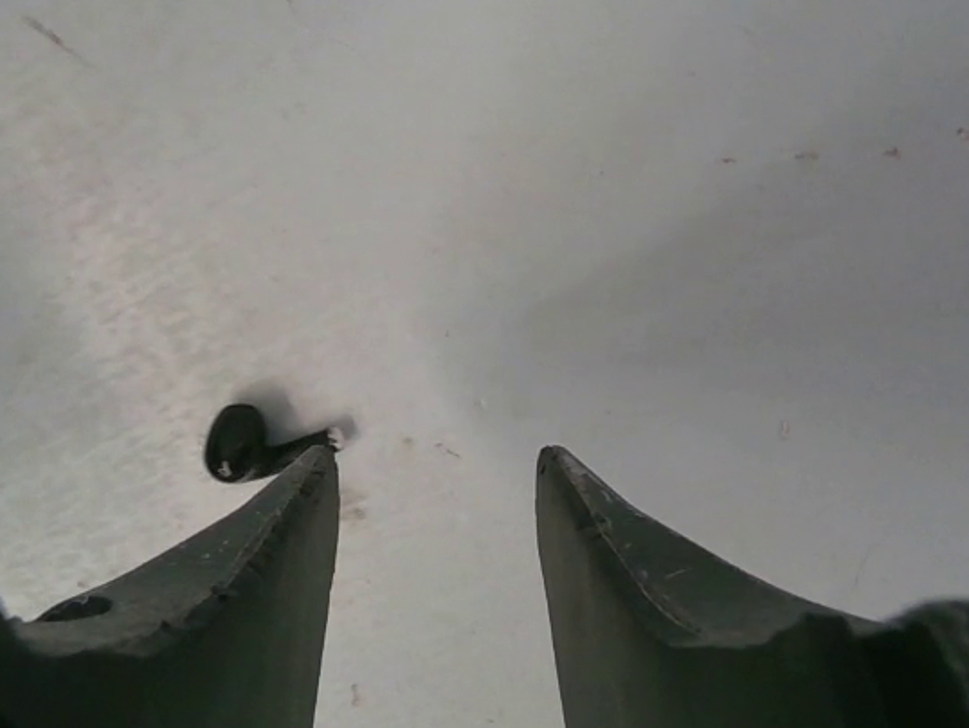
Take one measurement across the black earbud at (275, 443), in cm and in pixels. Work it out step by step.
Real size ≈ 3.2 cm
Opposite edges: (206, 443), (343, 443)
Apparent size = 343 - 206 = 137 px
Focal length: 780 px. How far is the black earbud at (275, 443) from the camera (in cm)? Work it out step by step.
Depth = focal length × real size / apparent size = 780 × 3.2 / 137 = 18.2 cm
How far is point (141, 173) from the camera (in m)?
0.169
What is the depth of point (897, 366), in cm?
15.8
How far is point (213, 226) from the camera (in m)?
0.171
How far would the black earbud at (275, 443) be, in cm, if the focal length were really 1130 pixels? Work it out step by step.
Depth = focal length × real size / apparent size = 1130 × 3.2 / 137 = 26.4 cm
